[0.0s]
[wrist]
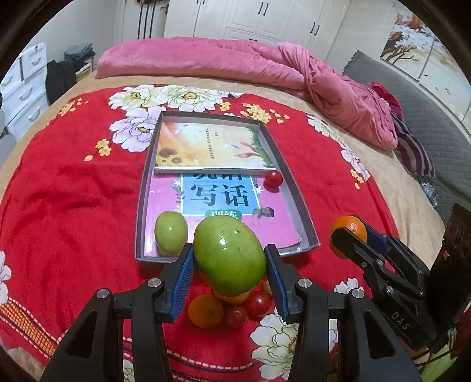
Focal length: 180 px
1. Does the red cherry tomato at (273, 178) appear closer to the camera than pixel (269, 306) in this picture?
no
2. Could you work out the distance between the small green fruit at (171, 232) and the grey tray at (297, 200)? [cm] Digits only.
19.2
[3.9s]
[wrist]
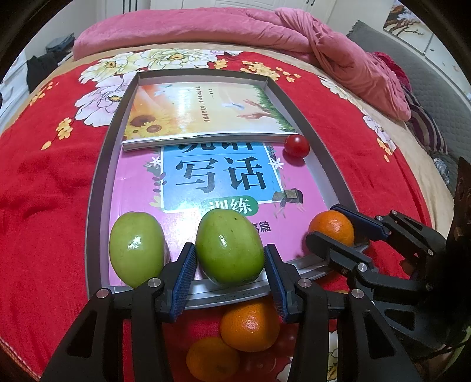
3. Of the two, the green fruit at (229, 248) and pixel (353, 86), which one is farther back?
pixel (353, 86)
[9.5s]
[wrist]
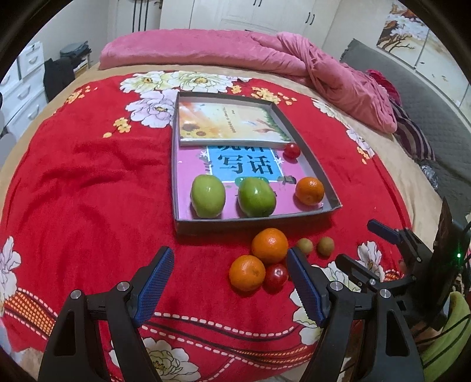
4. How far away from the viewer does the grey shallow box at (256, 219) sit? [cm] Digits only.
18.6
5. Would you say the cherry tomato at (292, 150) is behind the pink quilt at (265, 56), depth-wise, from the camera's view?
no
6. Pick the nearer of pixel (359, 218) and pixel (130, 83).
pixel (359, 218)
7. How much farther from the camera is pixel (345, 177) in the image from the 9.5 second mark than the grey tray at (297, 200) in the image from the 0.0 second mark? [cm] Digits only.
5.4
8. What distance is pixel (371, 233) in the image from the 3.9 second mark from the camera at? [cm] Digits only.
12.2
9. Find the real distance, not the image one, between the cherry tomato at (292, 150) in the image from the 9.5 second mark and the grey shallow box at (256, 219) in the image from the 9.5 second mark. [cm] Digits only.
17.2
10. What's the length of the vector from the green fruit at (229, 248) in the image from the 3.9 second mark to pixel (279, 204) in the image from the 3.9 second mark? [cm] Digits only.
8.4
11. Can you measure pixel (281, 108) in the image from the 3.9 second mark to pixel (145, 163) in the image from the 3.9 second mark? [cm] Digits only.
20.2
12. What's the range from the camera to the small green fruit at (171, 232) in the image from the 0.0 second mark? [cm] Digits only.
17.7
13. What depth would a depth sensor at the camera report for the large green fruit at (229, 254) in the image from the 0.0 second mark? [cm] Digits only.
9.4
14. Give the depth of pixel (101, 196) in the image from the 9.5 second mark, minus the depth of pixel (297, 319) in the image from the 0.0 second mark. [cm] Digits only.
13.3
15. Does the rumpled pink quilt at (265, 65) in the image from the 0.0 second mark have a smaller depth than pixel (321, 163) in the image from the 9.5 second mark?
no
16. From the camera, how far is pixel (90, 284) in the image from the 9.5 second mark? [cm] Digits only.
13.5
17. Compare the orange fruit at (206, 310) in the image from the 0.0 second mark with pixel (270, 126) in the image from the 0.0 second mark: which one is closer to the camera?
orange fruit at (206, 310) in the image from the 0.0 second mark
